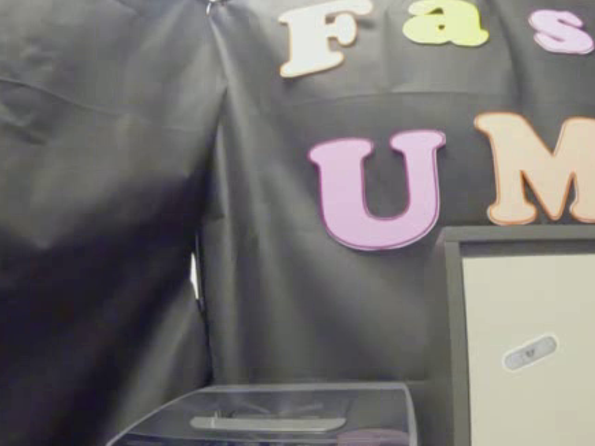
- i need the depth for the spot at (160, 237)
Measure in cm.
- It's roughly 84.1 cm from the lens.
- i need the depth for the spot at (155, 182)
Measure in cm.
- It's roughly 82.9 cm from the lens.
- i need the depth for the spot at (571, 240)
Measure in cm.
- It's roughly 35.9 cm from the lens.
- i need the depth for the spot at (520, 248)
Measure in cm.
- It's roughly 36.9 cm from the lens.
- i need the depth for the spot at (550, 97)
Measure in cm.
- It's roughly 91.6 cm from the lens.
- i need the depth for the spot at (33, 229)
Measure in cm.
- It's roughly 58.1 cm from the lens.
